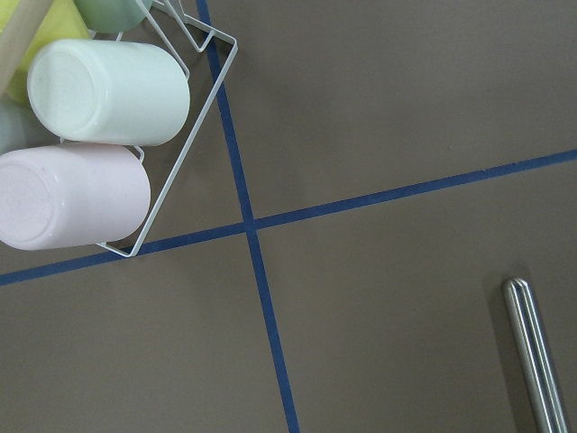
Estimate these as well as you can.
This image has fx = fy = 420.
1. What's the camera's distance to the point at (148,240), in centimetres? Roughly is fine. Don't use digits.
thirty-nine centimetres
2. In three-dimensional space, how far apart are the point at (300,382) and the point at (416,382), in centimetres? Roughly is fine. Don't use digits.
eleven centimetres
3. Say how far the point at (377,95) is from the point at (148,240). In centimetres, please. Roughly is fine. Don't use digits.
twenty-six centimetres
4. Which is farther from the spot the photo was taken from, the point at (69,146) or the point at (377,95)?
the point at (377,95)
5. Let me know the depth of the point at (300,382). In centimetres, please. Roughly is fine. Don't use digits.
thirty-nine centimetres
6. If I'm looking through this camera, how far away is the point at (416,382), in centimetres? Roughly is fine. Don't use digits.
thirty-nine centimetres
